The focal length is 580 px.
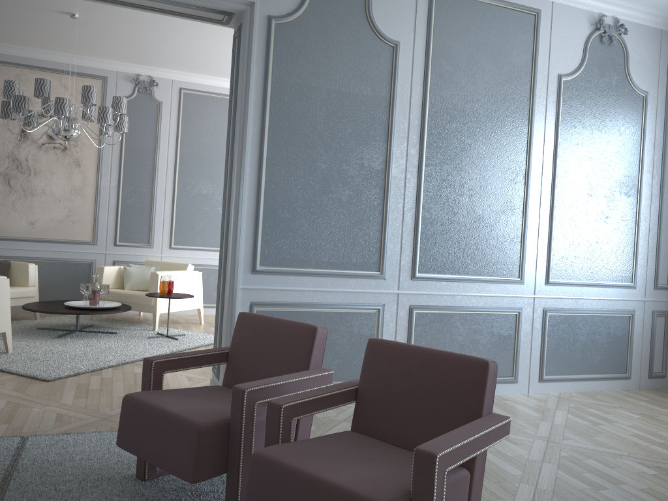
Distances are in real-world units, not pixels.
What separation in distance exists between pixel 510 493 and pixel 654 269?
8.97ft

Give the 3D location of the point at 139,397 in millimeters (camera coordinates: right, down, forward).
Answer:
(-678, 547, 2013)

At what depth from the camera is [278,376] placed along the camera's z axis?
222cm

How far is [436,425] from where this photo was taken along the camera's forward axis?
1.75m

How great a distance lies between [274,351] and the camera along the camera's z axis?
7.42 ft

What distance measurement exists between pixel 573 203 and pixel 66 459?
3.41 meters

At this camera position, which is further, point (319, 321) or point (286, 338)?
point (319, 321)

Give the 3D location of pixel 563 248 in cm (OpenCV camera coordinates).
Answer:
(158, 6, 399)

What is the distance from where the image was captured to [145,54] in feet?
19.5

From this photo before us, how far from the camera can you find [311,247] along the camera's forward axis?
3341 millimetres

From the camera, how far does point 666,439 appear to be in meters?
3.10

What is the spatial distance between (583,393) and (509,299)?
91 centimetres

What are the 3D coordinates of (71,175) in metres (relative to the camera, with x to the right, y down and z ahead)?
(-2.82, -0.70, 6.21)

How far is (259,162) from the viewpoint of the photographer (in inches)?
127

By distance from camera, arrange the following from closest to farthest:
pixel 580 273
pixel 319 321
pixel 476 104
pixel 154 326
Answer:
pixel 319 321, pixel 476 104, pixel 580 273, pixel 154 326

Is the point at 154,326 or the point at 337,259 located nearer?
the point at 337,259

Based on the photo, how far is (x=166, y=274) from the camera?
18.1 ft

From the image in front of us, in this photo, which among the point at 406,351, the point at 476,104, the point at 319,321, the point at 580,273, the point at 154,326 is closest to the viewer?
the point at 406,351

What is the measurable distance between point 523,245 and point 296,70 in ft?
6.14

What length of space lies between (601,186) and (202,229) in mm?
4308

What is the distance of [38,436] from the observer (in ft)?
8.33

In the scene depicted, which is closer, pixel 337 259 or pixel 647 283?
pixel 337 259

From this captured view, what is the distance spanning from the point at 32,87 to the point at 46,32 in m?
0.83
